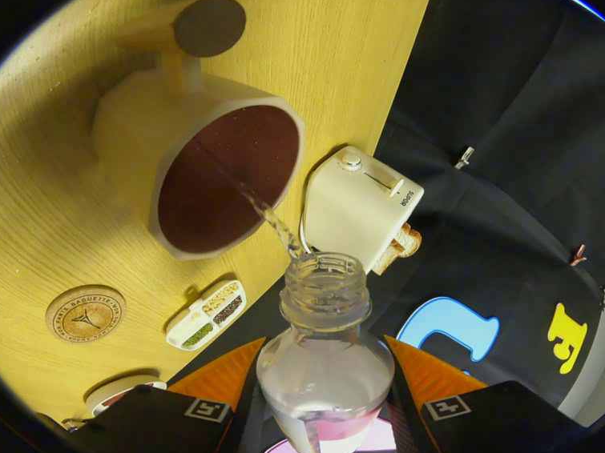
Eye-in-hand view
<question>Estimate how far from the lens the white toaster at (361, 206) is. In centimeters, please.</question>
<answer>Approx. 36.2 cm.</answer>
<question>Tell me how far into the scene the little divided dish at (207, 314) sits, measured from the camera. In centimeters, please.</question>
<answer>Approx. 35.7 cm.</answer>
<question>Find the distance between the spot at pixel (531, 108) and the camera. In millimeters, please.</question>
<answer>Approx. 549 mm.</answer>
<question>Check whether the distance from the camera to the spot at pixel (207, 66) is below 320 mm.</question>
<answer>Yep.</answer>
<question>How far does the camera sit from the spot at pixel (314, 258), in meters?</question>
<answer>Approx. 0.100 m.</answer>
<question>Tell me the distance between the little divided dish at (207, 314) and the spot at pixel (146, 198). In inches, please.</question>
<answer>Approx. 13.6 in.</answer>
